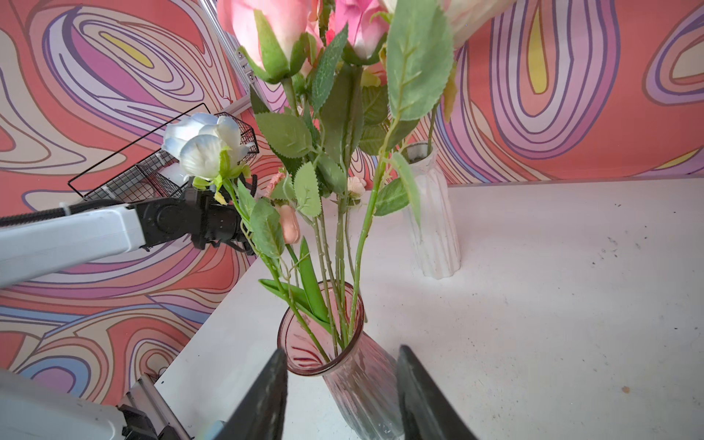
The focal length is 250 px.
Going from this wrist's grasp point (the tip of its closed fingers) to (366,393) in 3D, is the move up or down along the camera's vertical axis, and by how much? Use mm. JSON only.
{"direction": "down", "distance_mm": 133}

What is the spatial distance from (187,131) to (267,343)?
1.494ft

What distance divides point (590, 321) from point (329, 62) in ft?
1.500

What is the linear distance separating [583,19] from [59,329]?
1.126 m

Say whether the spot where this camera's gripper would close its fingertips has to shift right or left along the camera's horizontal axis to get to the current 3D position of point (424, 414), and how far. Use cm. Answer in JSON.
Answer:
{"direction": "right", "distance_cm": 2.4}

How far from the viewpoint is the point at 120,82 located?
0.574 meters

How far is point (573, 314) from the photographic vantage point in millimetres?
350

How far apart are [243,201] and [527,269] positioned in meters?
0.468

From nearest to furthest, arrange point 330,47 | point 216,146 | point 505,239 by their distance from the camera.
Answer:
point 330,47 < point 216,146 < point 505,239

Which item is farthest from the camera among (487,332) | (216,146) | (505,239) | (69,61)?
(69,61)

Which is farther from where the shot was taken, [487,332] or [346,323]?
[487,332]

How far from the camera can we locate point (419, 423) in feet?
0.230

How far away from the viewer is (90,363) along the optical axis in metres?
0.553

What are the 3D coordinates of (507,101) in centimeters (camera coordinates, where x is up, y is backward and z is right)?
(23.6, -52.2, 36.2)

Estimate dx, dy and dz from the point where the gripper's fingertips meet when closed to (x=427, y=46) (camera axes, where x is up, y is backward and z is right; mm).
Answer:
(122, -13, 41)

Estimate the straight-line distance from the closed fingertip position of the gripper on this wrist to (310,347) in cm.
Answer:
20.5

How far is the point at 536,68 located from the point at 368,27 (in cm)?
50.8

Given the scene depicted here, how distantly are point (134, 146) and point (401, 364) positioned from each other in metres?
0.759

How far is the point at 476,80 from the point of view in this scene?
0.529 meters

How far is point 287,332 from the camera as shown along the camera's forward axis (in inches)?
10.75

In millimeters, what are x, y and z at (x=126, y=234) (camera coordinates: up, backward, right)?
(-18, -307, -263)

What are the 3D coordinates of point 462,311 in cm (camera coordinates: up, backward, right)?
(-14.5, -41.6, 21.2)

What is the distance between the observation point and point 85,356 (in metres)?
0.547

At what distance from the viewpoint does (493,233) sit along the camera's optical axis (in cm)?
50.3

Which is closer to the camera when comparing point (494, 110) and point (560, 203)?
point (560, 203)

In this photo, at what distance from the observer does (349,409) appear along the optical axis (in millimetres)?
288

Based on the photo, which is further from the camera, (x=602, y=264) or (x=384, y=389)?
(x=602, y=264)
